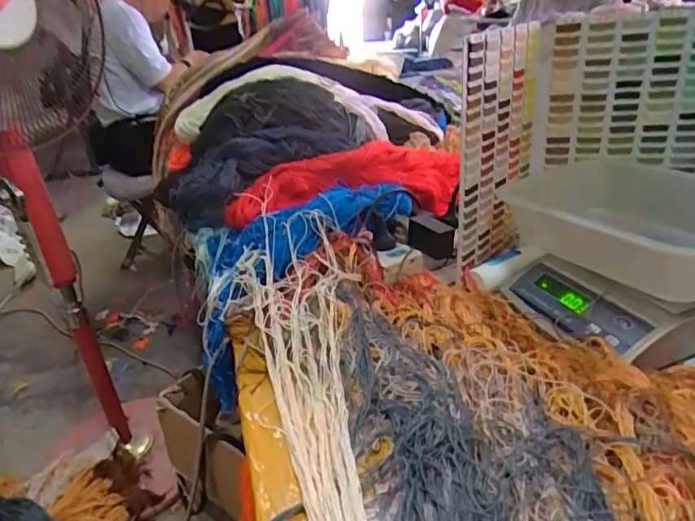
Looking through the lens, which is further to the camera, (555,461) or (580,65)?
(580,65)

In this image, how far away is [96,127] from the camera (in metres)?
2.009

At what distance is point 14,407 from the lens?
1449 millimetres

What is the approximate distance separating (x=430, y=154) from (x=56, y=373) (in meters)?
1.285

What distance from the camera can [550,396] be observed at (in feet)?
1.554

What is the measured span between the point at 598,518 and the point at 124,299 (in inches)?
76.09

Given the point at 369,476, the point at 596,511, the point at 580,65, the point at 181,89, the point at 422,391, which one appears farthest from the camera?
the point at 181,89

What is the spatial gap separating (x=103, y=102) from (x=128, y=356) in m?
0.897

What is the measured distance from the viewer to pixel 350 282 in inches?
25.98

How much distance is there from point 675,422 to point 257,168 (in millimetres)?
665

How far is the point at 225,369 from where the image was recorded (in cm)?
70.7

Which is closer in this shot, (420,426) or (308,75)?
(420,426)

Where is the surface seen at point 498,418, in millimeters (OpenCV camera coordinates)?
(128, 133, 448)

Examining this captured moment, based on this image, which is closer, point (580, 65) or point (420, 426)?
point (420, 426)

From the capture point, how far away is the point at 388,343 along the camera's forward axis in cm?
58.6

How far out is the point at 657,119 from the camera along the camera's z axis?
2.294 ft

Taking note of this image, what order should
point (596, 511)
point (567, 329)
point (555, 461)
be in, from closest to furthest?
point (596, 511) < point (555, 461) < point (567, 329)

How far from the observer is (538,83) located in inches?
28.40

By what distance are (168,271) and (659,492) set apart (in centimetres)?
191.6

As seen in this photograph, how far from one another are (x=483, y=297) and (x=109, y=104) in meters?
1.646

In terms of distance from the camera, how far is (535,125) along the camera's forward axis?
746 mm

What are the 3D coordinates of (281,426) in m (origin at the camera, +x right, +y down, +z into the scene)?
(-0.063, 0.158, 0.506)

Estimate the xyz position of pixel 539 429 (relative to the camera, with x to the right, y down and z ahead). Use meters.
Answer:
(0.154, 0.135, 0.423)
